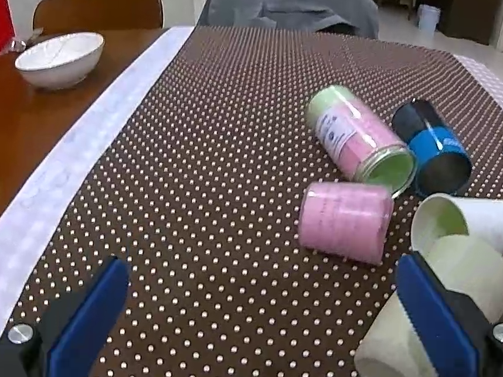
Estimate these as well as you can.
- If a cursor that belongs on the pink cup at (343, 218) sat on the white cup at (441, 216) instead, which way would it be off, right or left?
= right
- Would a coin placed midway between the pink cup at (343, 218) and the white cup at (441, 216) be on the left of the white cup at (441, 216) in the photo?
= yes
